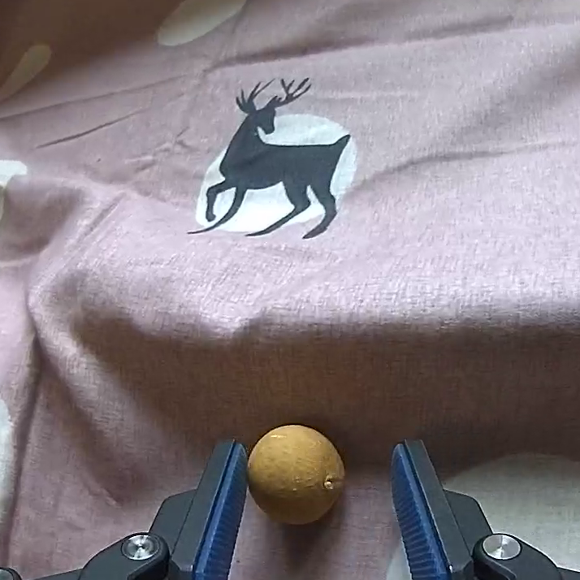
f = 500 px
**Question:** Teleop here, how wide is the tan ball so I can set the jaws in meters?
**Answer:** 0.025 metres, roughly.

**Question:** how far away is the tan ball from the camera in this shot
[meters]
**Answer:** The depth is 0.116 metres.

